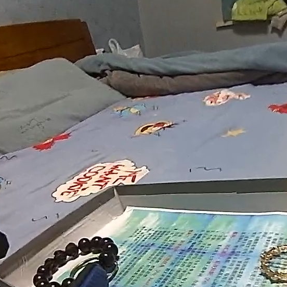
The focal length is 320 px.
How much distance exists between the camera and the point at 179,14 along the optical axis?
2.419 metres

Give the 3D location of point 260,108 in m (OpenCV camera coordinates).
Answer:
(0.289, -0.092, 0.764)

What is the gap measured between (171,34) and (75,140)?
191.5cm

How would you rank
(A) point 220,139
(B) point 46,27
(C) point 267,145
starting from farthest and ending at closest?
1. (B) point 46,27
2. (A) point 220,139
3. (C) point 267,145

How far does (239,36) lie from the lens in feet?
7.322

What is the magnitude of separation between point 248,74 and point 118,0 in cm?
159.6

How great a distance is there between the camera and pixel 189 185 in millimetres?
328

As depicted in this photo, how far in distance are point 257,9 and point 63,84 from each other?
4.969ft

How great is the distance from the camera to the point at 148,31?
8.539ft

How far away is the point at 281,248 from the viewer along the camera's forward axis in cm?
21.7

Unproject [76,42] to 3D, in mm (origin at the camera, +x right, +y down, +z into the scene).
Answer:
(-438, -620, 1898)

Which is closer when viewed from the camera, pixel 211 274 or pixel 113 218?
pixel 211 274

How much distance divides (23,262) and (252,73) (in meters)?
1.062

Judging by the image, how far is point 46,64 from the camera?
1373mm

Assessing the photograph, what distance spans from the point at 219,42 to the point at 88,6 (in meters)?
1.021

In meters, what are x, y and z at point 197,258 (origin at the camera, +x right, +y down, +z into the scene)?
(0.042, 0.094, 0.248)

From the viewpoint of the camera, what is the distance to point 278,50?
3.548 ft

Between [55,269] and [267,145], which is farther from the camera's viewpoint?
[267,145]

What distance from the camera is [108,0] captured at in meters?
2.238

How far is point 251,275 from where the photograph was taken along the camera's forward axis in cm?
20.5

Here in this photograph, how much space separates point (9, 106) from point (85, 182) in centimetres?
67.8

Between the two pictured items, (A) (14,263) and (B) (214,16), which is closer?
(A) (14,263)

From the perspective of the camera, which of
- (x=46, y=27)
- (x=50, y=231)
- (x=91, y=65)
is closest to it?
(x=50, y=231)
